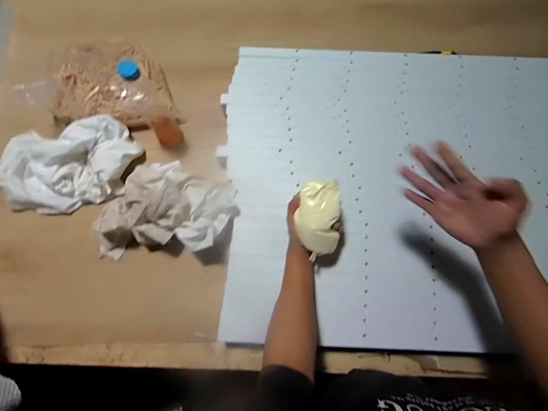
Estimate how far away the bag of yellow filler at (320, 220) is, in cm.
48.7
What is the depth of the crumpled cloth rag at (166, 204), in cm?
55.8
